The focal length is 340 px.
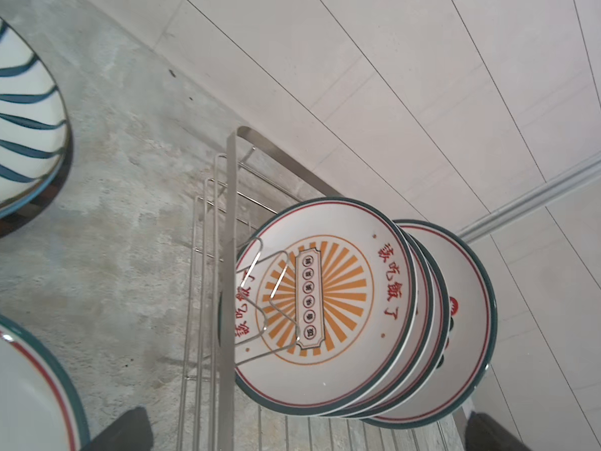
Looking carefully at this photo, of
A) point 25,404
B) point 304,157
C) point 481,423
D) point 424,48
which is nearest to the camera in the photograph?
point 481,423

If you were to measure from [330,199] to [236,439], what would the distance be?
209 millimetres

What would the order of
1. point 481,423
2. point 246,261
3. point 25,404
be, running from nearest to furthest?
point 481,423 → point 25,404 → point 246,261

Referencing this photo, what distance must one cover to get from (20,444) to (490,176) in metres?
0.815

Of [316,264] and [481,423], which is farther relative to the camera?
[316,264]

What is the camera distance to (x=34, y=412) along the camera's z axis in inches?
7.65

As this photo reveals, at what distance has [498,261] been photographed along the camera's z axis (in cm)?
85.1

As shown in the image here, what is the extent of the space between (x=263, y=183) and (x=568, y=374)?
2.354 ft

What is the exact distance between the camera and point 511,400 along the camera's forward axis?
72.3 cm

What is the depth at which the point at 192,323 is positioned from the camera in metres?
0.295

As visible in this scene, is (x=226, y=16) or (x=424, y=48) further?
(x=424, y=48)

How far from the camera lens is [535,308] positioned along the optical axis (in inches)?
29.68

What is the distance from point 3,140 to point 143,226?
0.109 meters

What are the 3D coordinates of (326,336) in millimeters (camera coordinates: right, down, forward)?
(21, 84, 271)

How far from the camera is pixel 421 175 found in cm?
71.4

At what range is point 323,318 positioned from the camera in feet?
0.916

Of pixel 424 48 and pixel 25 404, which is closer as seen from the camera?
pixel 25 404

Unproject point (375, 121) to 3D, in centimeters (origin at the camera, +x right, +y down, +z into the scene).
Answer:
(13.8, -17.8, 61.3)

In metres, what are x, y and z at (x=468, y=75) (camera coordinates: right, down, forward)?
(0.283, -0.235, 0.559)

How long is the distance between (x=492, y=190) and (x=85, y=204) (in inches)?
30.56

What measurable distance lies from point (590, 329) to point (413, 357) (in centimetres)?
66.6

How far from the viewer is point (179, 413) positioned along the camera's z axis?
251 millimetres

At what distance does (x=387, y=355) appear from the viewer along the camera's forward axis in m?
0.236
